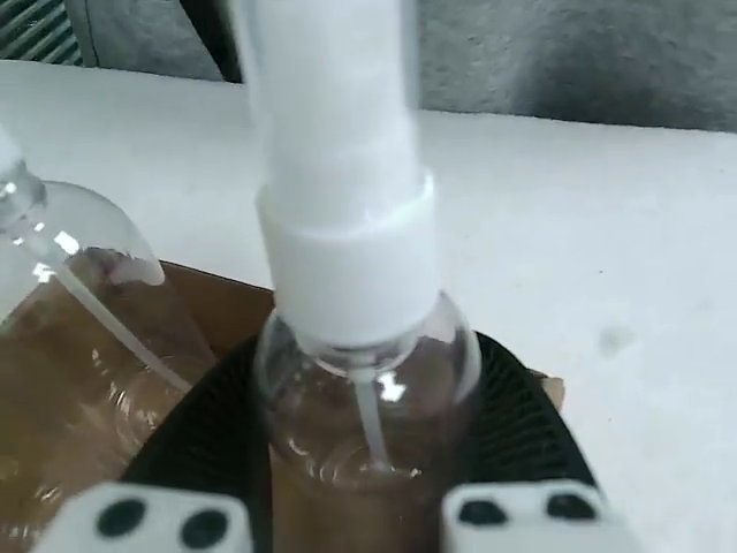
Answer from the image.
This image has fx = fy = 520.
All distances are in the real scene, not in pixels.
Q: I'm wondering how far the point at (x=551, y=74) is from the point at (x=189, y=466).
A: 0.228 m
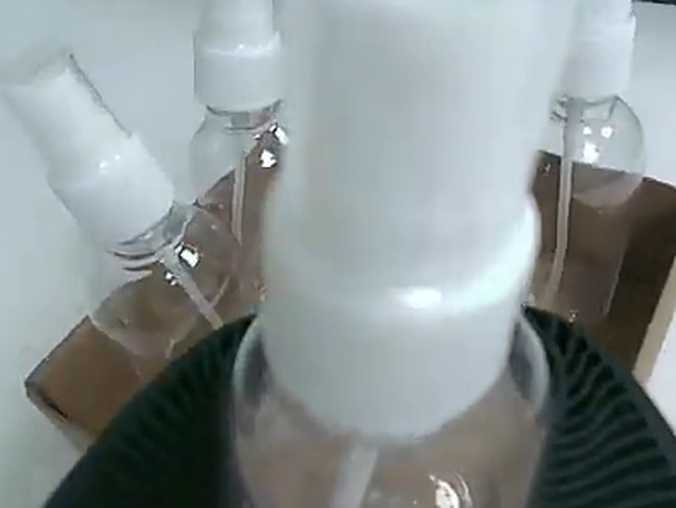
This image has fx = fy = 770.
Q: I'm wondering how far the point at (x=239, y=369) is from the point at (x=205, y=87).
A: 0.106 m
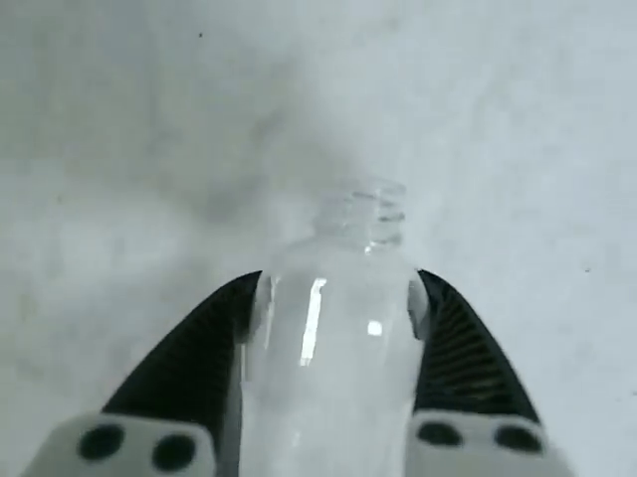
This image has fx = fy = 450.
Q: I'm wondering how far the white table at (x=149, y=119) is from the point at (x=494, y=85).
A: 0.107 m
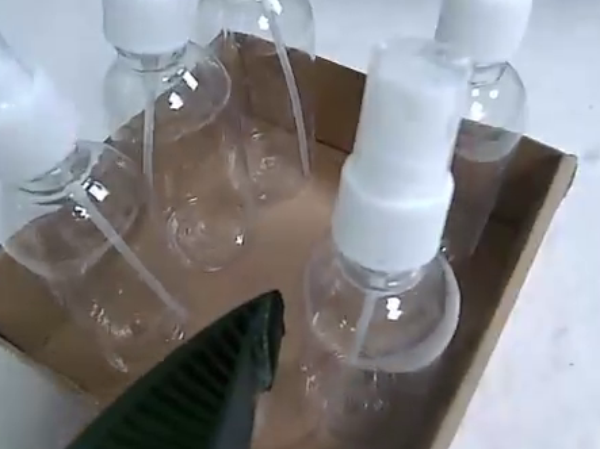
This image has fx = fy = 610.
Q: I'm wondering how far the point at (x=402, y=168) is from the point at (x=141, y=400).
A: 0.059 m
